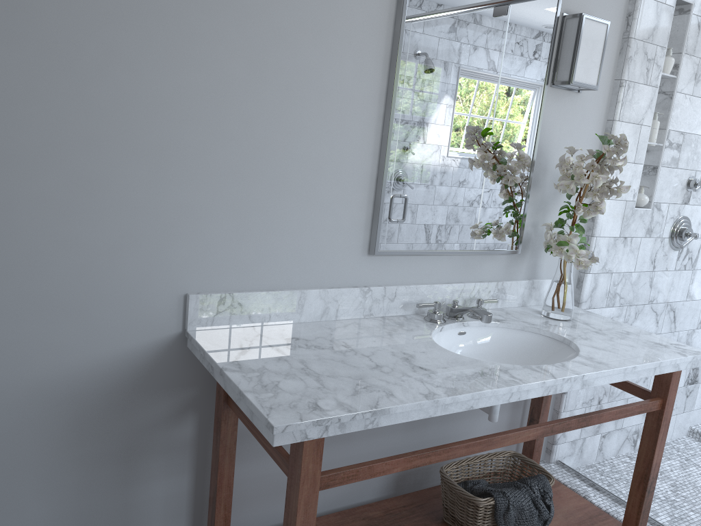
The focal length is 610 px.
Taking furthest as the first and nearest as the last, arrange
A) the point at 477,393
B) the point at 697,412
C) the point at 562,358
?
the point at 697,412
the point at 562,358
the point at 477,393

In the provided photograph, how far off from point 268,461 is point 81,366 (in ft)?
2.33

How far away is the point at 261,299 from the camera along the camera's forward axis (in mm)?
1864

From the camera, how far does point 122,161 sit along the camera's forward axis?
62.5 inches

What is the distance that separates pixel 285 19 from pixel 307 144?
1.17 ft

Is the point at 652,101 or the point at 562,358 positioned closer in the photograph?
the point at 562,358

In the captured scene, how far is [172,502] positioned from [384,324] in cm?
87

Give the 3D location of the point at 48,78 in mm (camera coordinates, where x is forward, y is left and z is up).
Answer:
(1458, 726, 443)

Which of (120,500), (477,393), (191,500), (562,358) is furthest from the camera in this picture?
(562,358)

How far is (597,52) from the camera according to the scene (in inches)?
89.7

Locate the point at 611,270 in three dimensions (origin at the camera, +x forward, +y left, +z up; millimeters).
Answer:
(5041, -2169, -65)

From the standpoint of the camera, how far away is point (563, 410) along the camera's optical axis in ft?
9.03

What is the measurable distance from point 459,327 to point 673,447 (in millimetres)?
3516

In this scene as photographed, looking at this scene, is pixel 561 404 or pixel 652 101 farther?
pixel 652 101

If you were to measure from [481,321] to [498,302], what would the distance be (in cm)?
37

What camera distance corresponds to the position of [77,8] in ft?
4.78

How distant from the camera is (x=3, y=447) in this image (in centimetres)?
159

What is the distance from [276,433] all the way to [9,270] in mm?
810

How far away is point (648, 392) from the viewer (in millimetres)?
2173

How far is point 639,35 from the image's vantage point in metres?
5.71

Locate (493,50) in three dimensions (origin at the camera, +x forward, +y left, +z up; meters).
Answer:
(2.10, -0.50, 0.74)

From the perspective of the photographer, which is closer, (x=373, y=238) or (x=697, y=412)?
(x=373, y=238)

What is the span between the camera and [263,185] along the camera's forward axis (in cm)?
180
